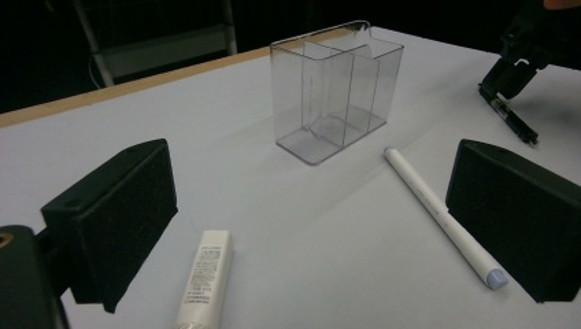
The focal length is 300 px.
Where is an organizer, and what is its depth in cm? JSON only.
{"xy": [336, 88], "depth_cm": 24.8}
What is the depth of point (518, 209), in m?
0.069
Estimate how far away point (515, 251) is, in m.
0.071
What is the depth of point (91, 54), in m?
1.443
